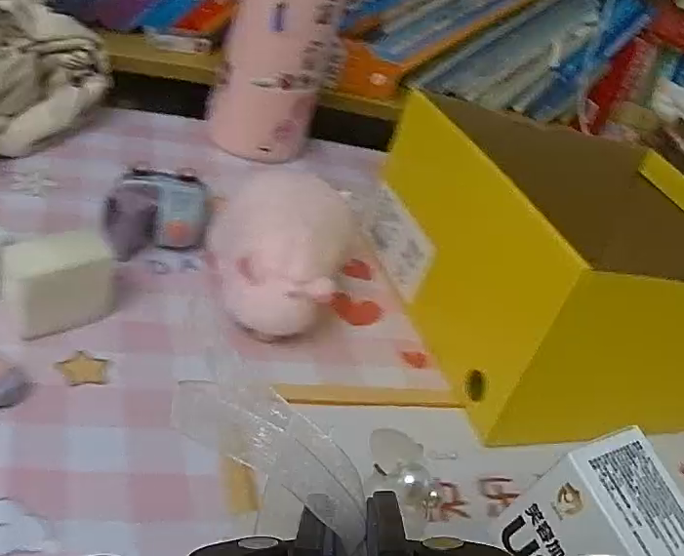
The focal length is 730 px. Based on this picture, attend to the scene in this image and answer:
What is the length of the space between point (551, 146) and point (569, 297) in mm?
251

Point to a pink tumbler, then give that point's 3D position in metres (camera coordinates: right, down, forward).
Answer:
(280,57), at (-0.048, -0.173, 0.552)

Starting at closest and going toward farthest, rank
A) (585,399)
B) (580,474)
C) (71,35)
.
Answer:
(580,474) < (585,399) < (71,35)

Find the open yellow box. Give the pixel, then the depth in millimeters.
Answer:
(641, 354), 378 millimeters

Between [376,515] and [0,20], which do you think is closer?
[376,515]

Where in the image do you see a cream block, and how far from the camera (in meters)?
(56,281), 0.341 meters

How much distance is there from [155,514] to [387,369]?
6.87 inches

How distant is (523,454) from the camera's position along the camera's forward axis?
38.8 centimetres

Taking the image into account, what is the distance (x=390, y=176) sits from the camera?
50.7 cm

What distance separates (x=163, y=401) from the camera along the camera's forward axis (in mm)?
343

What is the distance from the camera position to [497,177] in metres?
0.392

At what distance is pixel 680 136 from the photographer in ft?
2.467

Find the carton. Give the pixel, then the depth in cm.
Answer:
[622,520], 20.0 cm

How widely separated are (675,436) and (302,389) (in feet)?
0.850

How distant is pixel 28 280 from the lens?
1.078 ft

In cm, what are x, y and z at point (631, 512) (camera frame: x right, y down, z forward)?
(8.9, 7.1, 20.3)

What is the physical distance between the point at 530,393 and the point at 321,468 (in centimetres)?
26.0

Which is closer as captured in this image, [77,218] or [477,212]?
[477,212]

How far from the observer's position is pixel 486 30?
0.749 meters

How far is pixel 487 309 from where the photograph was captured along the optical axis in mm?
392

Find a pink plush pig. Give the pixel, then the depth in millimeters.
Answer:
(285, 266), 377 millimeters

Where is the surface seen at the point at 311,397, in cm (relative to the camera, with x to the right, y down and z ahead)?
(-1.6, 6.2, 37.7)
